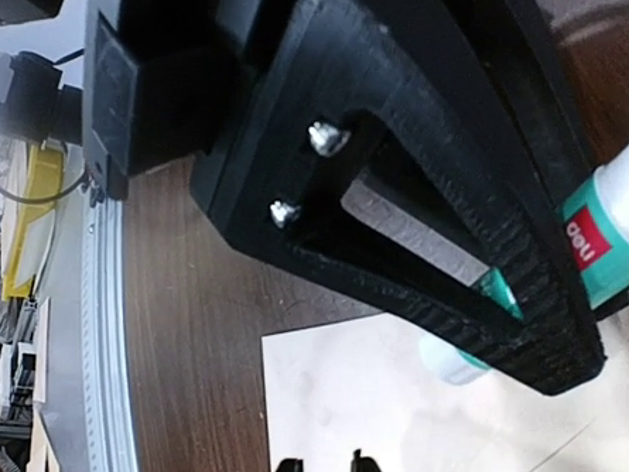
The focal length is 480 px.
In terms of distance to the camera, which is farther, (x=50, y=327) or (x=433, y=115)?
(x=50, y=327)

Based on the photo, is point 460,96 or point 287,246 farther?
point 287,246

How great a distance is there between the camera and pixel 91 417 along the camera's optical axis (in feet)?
1.263

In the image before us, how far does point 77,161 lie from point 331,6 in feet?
2.297

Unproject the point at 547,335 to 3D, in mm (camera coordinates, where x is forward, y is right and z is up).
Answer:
(74, 39, -17)

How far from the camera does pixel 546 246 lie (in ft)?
0.218

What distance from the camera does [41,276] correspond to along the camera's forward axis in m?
0.784

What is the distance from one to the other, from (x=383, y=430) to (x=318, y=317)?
50 mm

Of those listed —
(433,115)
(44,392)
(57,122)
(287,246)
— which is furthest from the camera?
(44,392)

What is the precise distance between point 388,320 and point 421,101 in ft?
0.318

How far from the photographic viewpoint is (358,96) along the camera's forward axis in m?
0.064

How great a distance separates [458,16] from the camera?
0.297 feet

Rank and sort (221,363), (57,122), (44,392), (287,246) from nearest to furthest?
(287,246) < (221,363) < (57,122) < (44,392)

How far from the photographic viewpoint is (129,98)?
0.068 metres

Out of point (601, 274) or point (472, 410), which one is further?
point (472, 410)

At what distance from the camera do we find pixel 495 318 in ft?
0.273

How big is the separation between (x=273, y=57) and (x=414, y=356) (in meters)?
0.099

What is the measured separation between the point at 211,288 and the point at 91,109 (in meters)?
0.172

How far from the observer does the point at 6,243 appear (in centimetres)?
80.8

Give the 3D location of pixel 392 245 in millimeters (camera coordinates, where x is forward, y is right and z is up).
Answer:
(94, 15, -2)

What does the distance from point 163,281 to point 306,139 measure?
0.806 ft

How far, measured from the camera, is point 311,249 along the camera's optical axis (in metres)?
0.093

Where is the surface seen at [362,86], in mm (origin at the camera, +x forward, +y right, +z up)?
(63, 7, 20)
